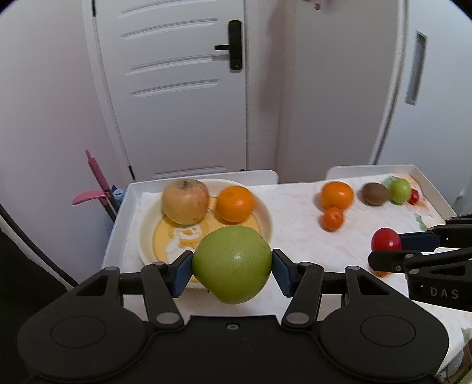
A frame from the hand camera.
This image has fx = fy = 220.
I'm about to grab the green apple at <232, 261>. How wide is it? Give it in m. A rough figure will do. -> 0.05
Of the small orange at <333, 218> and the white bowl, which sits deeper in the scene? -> white bowl
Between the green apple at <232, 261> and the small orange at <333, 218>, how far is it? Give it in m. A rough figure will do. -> 0.24
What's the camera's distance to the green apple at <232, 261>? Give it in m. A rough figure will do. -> 0.12
